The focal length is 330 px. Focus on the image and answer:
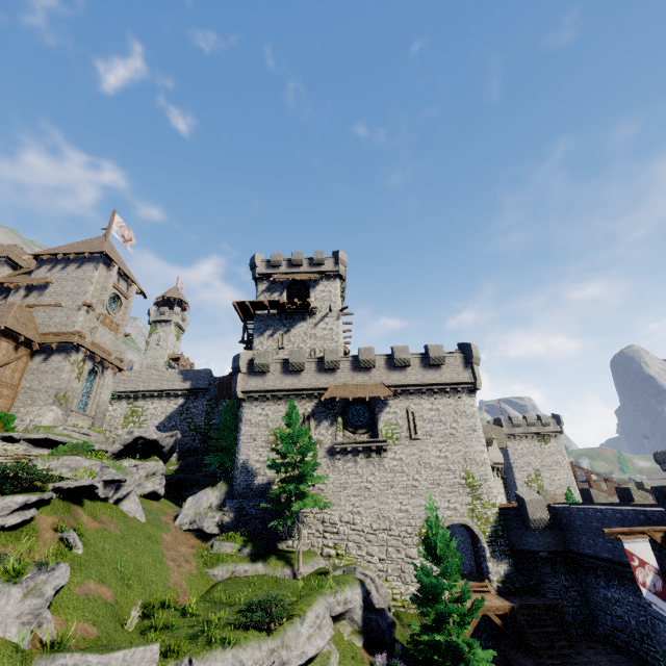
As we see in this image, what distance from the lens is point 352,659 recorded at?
15.0 metres

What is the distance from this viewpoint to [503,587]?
2181cm

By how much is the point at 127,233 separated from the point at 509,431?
64135 millimetres

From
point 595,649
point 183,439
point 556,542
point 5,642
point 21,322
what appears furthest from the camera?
point 183,439

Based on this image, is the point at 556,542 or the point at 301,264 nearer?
the point at 556,542

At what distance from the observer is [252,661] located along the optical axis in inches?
476

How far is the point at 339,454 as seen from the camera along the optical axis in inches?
1015

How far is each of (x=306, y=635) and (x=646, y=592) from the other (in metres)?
13.9

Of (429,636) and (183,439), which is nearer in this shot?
(429,636)

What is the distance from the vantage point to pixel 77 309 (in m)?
28.3

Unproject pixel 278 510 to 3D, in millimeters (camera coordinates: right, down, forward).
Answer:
(-3917, 12721, 23875)

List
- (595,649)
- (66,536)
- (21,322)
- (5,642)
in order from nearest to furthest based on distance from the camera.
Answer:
(5,642) → (66,536) → (595,649) → (21,322)

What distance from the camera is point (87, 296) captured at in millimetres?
29000

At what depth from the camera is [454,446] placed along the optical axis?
26.1 m

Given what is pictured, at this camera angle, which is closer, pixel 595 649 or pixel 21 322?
pixel 595 649

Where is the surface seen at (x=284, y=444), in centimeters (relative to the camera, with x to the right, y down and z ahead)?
(-313, 723, 2152)

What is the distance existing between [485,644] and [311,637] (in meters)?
13.4

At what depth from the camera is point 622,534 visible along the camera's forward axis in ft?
47.8

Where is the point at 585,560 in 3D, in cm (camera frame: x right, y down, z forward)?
(1548, 1394, 2042)

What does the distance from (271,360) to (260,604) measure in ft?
57.1

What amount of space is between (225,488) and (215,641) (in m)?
13.9

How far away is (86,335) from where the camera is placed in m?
28.4

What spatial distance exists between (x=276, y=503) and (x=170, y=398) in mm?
25838
